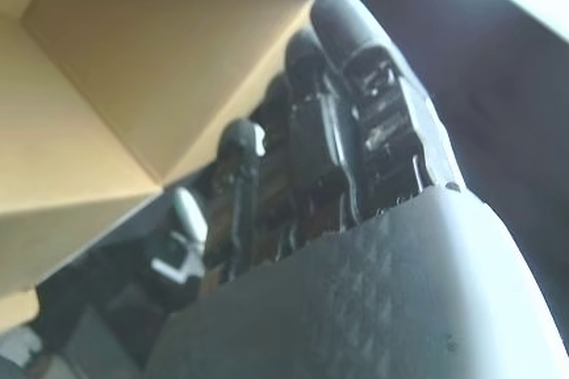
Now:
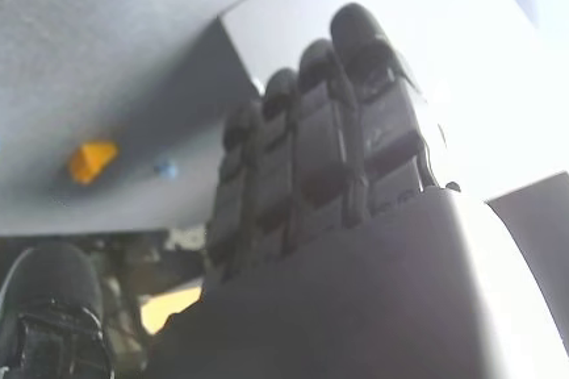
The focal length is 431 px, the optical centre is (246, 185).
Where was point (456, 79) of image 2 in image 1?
out of view
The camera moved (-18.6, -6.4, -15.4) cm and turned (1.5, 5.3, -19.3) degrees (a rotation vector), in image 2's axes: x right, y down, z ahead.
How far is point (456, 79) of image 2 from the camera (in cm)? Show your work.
Same point in image 1: out of view, so can't triangulate
Estimated depth ≈ 22.7 cm
